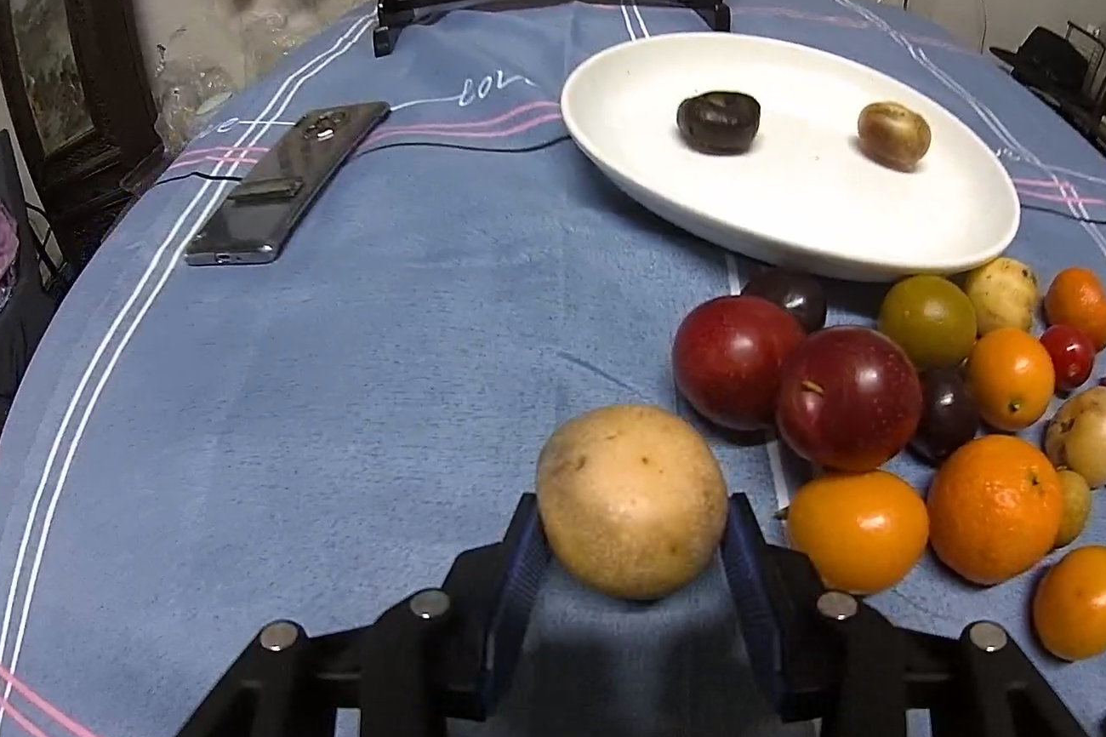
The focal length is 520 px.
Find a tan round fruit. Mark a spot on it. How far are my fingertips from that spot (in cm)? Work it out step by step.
Where the fingertips would meet: pixel (629, 508), depth ≈ 13.1 cm
Tan round fruit: pixel (631, 499), depth ≈ 10.1 cm
Ahead = object depth − fingertip depth = 10.1 − 13.1 = -3.0 cm
Right of the fingertips ≈ 0.0 cm
Down from the fingertips ≈ -1.0 cm
Total distance = √(ahead² + right² + down²) = √((-3.0)² + 0.0² + (-1.0)²) = 3.2 cm
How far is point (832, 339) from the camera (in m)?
0.122
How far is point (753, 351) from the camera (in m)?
0.140
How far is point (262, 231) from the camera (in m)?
0.211
